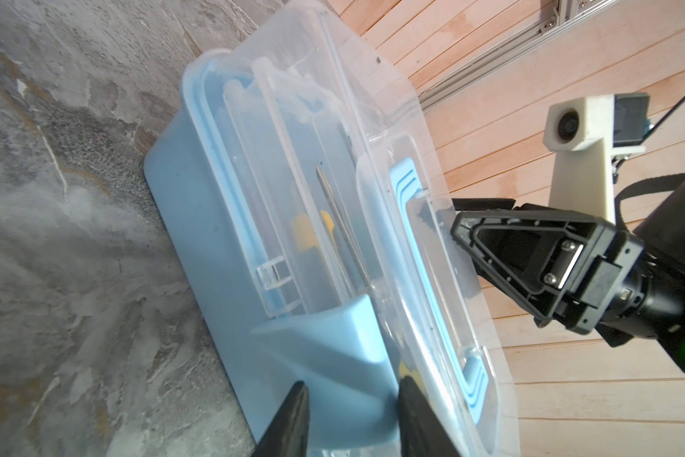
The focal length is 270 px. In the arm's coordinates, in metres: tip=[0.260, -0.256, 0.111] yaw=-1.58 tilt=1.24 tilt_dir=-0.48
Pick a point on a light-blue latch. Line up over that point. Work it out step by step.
Light-blue latch: pixel (330, 337)
Where the gripper would land: (350, 395)
Gap right in the picture ≈ -0.013 m
Gap up in the picture ≈ 0.016 m
Picture right, in the arm's axes = (cos(yaw), sin(yaw)) = (cos(-1.58), sin(-1.58)) = (-0.009, -1.000)
Picture up, in the arm's axes = (-sin(yaw), cos(yaw)) = (1.000, -0.009)
Move = gap right × picture right + gap up × picture up = -0.013 × (-0.009, -1.000) + 0.016 × (1.000, -0.009) = (0.016, 0.013) m
Goal = tip + move = (0.260, -0.256) + (0.016, 0.013) = (0.276, -0.243) m
Length of the move = √(0.016² + 0.013²) = 0.021 m
Lined up already (within 0.02 m)? 0.021 ≥ 0.02, so no
